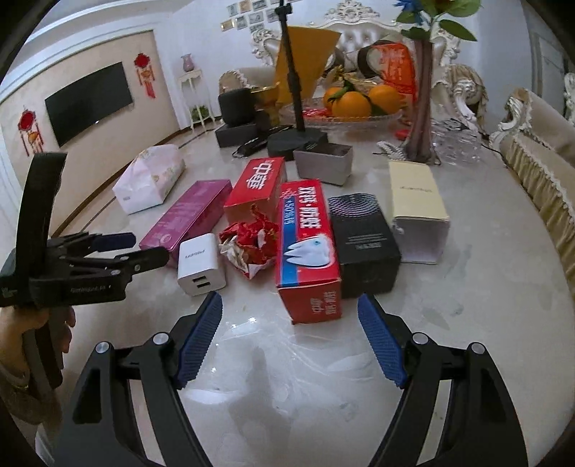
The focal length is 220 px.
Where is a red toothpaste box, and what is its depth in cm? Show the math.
Location: (309, 247)
Endpoints: (277, 255), (334, 248)
Span in pixels = √((334 − 277)² + (255 − 248)²) = 57 px
Real span ≈ 3.4 cm
Depth = focal length × real span ÷ span in pixels = 220 × 3.4 ÷ 57 = 13.1 cm
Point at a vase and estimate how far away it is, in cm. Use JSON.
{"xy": [419, 137], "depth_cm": 26.8}
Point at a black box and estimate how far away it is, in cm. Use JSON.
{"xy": [363, 237], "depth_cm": 14.0}
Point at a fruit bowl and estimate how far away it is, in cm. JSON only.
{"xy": [344, 114], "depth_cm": 34.8}
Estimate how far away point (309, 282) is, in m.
0.11
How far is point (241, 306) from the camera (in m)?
0.16
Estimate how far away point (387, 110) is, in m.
0.35
